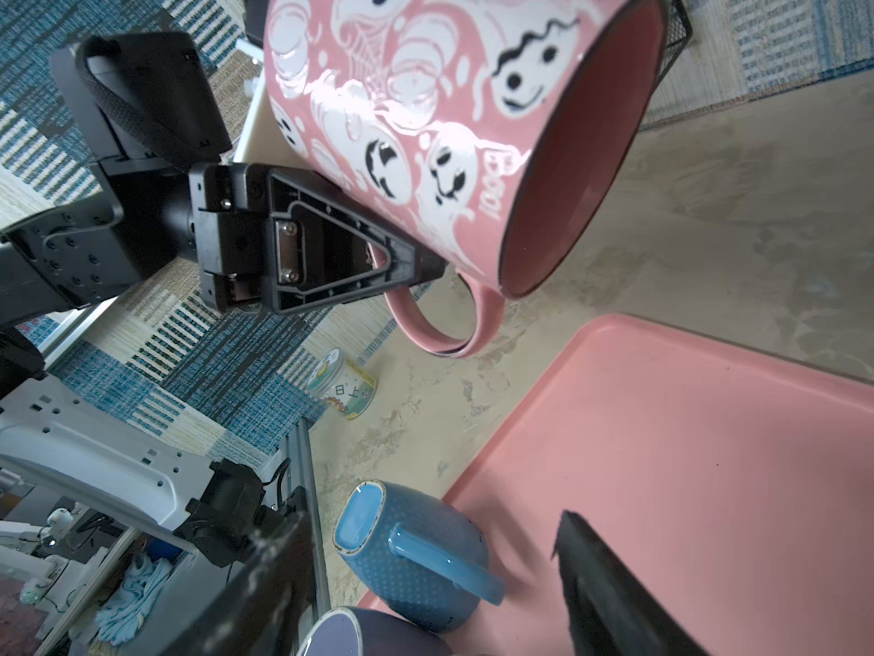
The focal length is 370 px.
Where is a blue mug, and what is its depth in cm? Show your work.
Location: (409, 545)
Edges: (352, 492), (476, 606)
Apparent size = √((476 − 352)² + (606 − 492)²) = 168 px
Physical size ≈ 12.2 cm
Depth = focal length × physical size / apparent size = 370 × 12.2 / 168 = 26.9 cm
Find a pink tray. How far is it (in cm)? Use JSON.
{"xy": [766, 481], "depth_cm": 20.9}
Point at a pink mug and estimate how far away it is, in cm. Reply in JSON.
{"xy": [467, 110], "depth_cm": 8.7}
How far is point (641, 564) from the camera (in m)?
0.23
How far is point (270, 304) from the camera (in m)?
0.19
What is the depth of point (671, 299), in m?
0.33
